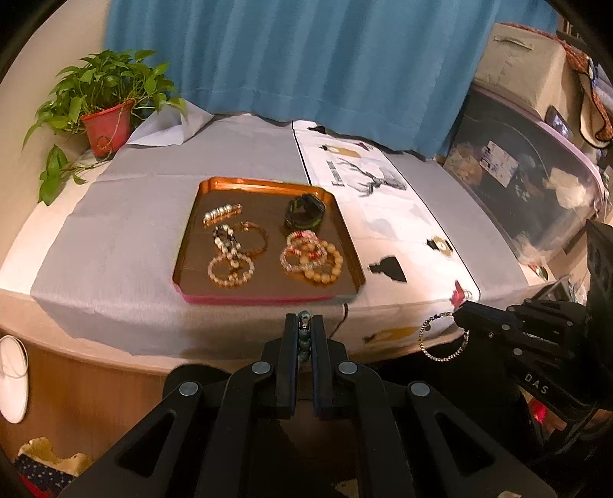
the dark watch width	0.06 m
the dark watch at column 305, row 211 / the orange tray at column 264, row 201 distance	0.08 m
